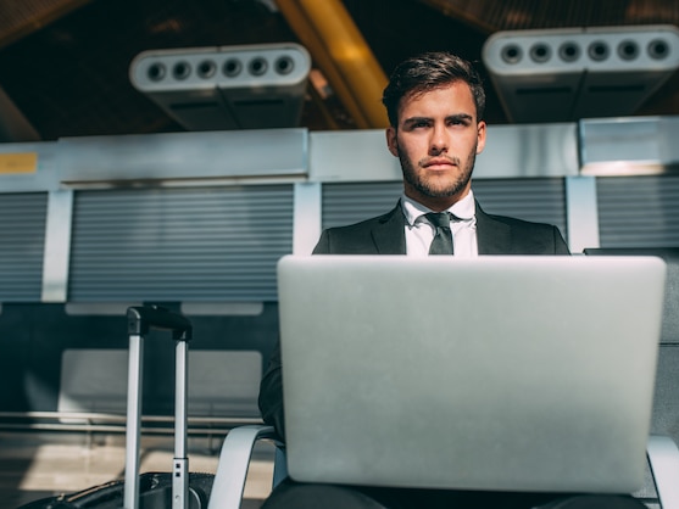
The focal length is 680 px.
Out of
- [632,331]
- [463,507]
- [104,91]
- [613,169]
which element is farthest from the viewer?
[104,91]

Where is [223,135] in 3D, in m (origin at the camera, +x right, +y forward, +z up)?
(-0.74, 4.35, 0.76)

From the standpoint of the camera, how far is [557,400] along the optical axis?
719mm

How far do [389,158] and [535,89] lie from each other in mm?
1105

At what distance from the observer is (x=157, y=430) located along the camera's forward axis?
156 inches

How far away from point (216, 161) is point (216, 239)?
497mm

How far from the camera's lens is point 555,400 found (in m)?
0.72

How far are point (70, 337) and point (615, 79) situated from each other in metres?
3.75

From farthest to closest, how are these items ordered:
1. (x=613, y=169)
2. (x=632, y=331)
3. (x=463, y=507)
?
1. (x=613, y=169)
2. (x=463, y=507)
3. (x=632, y=331)

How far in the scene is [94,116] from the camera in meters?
8.52

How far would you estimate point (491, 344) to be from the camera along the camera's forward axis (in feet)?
2.38

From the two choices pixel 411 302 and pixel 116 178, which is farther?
pixel 116 178

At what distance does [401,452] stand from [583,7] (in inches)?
217

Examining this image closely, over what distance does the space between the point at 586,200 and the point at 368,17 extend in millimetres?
4905

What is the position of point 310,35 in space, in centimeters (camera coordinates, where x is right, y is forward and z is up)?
(-25, 575, 185)

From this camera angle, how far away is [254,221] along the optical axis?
4.35 m

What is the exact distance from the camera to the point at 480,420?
2.41 feet

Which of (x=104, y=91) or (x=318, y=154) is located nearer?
(x=318, y=154)

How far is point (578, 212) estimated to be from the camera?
4061mm

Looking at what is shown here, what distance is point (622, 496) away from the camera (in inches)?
32.8

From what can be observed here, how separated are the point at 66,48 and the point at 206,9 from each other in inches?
68.2

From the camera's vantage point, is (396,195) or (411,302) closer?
(411,302)

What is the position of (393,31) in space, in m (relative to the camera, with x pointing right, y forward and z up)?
(0.65, 8.29, 2.72)
